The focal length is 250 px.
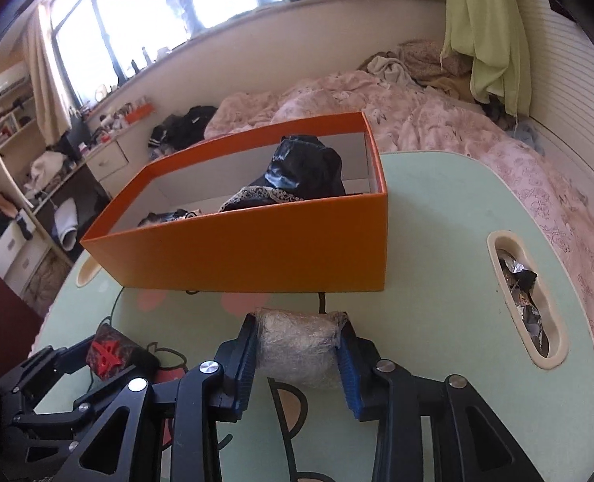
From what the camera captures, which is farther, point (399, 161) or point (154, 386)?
point (399, 161)

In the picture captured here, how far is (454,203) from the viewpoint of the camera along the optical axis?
16.3 centimetres

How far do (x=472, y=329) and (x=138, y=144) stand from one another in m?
1.605

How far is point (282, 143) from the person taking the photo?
14.6cm

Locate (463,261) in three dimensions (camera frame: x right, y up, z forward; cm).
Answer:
(10.3, -1.1, 12.6)

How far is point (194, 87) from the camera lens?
112.3 centimetres

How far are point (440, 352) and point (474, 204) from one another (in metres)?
0.126

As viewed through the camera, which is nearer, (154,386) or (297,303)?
(154,386)

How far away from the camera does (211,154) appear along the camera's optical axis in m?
0.223

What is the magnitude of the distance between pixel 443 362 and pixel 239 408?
0.092 m

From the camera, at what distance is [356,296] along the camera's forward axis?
0.133m

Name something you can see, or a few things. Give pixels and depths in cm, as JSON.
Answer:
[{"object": "red block", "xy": [107, 355], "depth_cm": 10.8}, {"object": "dark crumpled bag", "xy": [304, 171], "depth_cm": 13.7}, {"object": "orange box", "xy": [256, 258], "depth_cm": 12.7}]

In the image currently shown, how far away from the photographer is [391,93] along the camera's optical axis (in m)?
0.739

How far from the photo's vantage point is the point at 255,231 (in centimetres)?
11.2

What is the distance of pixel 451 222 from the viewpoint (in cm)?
15.0

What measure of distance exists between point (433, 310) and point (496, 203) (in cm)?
12.0

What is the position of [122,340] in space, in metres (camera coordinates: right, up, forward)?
(-0.113, -0.062, 0.119)

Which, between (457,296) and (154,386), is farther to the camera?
(457,296)
